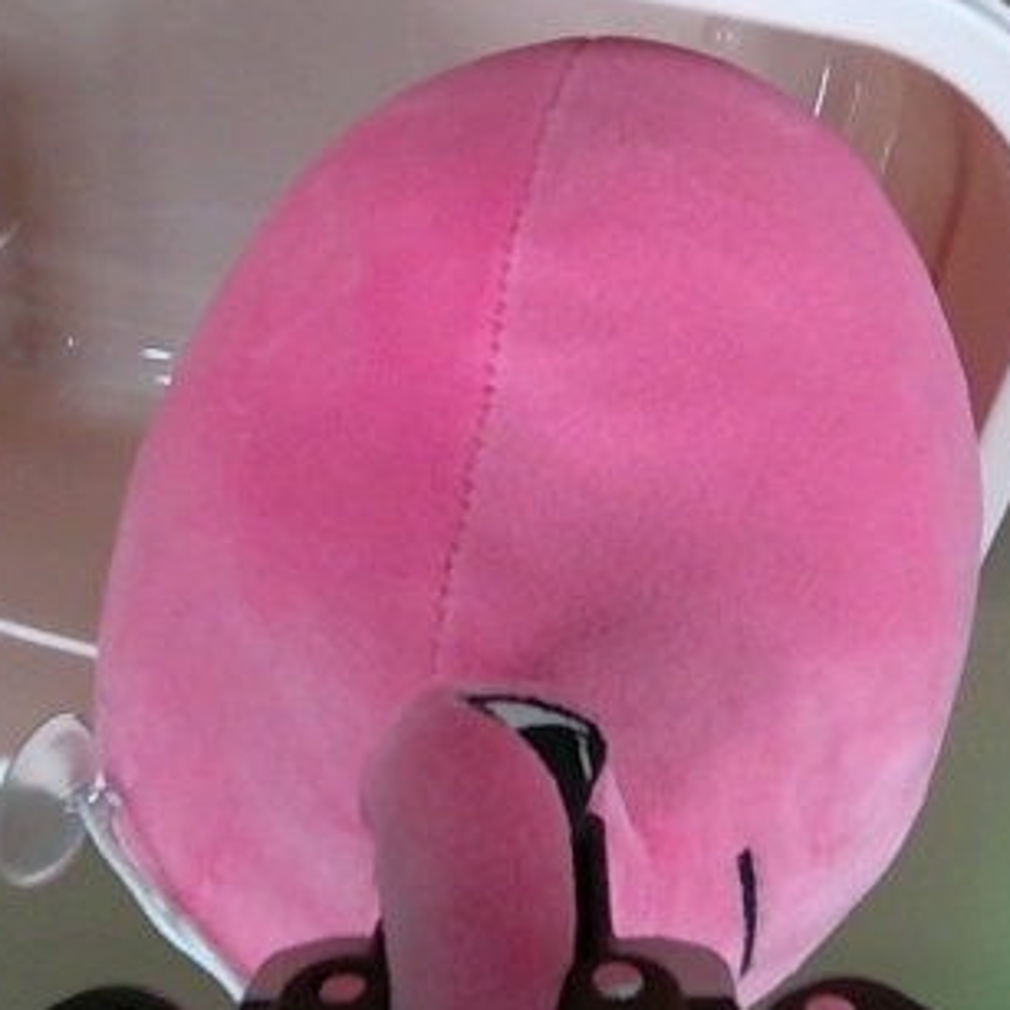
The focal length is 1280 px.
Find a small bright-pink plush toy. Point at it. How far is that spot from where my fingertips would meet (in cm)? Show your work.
Where the fingertips would meet: at (509, 879), depth ≈ 16.4 cm
Small bright-pink plush toy: at (560, 442), depth ≈ 17.2 cm
Ahead = object depth − fingertip depth = 17.2 − 16.4 = 0.8 cm
Right of the fingertips ≈ 0.6 cm
Down from the fingertips ≈ -5.6 cm
Distance = √(ahead² + right² + down²) = √(0.8² + 0.6² + (-5.6)²) = 5.7 cm
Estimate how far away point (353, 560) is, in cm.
16.9
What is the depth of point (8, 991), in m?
0.654
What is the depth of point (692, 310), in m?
0.183
